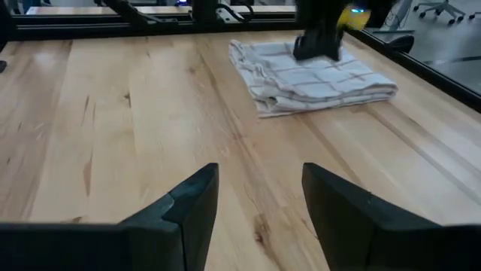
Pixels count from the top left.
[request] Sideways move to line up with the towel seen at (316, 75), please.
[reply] It comes to 0.121 m right.
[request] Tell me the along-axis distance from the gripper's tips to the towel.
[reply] Looks like 0.335 m.
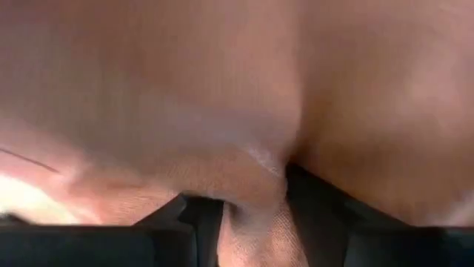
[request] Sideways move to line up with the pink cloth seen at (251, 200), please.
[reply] It comes to 0.004 m left.
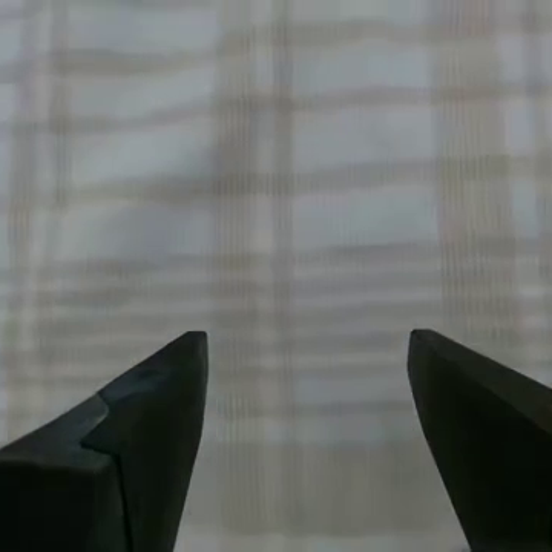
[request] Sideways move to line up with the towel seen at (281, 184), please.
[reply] It comes to 0.006 m left.
